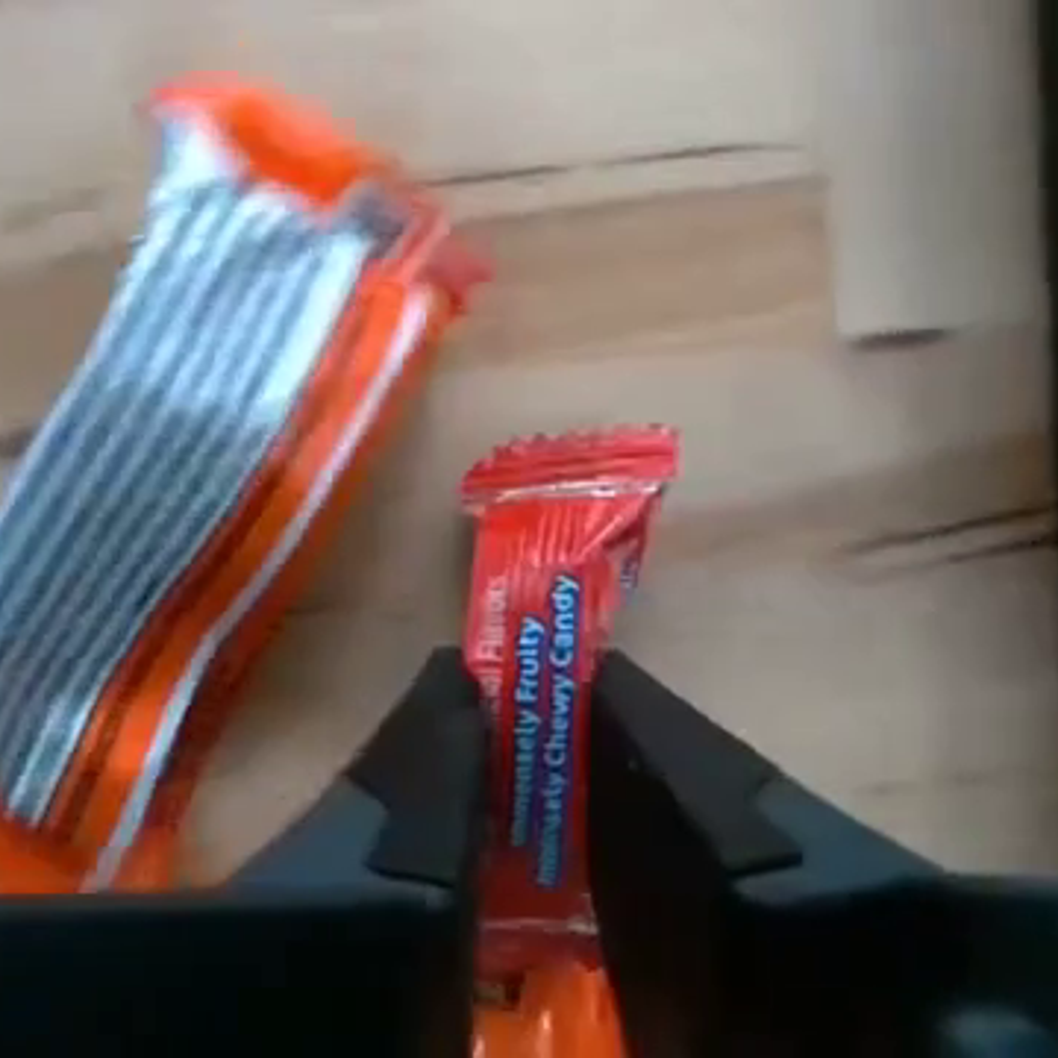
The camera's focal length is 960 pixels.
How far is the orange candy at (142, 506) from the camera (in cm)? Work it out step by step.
True size ≈ 3.1 cm
Endpoints: (28, 449), (301, 585)
Size in pixels = √((301 - 28)² + (585 - 449)²) = 305 px
Distance = focal length × true size / size in pixels = 960 × 3.1 / 305 = 9.8 cm
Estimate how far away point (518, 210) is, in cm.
11.7
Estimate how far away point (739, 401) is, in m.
0.122
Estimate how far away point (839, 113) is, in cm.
12.0
